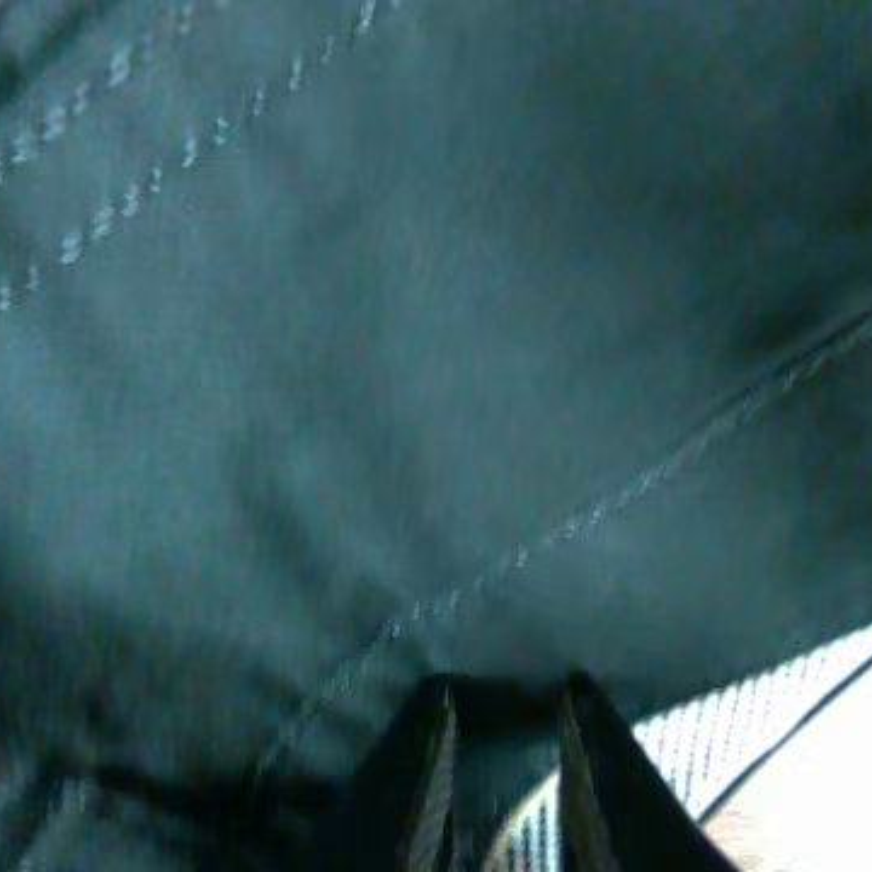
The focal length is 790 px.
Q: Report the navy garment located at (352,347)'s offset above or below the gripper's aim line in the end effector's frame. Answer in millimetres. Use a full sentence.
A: The up/down offset of the navy garment located at (352,347) from the tool axis, in the end effector's frame, is 42 mm up.
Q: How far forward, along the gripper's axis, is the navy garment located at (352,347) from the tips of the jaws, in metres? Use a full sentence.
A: To be level with the navy garment located at (352,347), the gripper must still advance 0.015 m.
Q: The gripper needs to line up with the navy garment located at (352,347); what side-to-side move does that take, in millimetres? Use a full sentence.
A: In the left-right direction, the navy garment located at (352,347) is displaced from the claw by 17 mm to the left.
